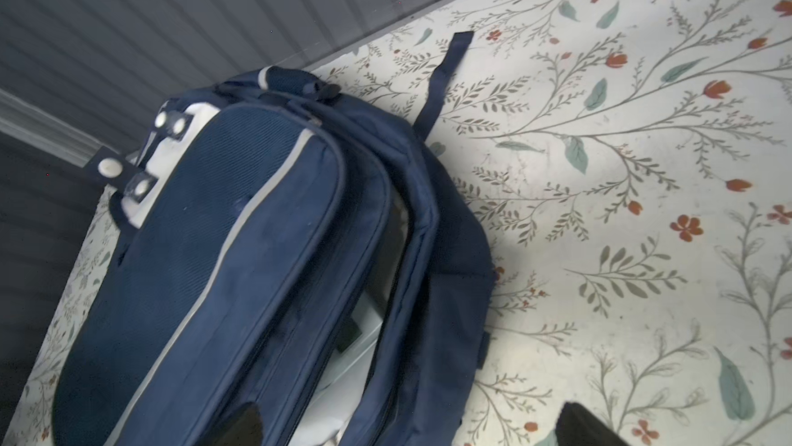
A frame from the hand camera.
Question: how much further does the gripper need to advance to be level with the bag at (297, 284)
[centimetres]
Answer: Around 8 centimetres forward.

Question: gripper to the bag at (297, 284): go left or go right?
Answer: Left for the bag at (297, 284).

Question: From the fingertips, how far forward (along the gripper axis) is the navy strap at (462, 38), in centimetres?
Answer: Approximately 35 centimetres.

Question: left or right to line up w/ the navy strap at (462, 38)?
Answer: Pretty sure it's right.

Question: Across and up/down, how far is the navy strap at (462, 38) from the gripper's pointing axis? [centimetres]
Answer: Go 6 centimetres right and 13 centimetres up.

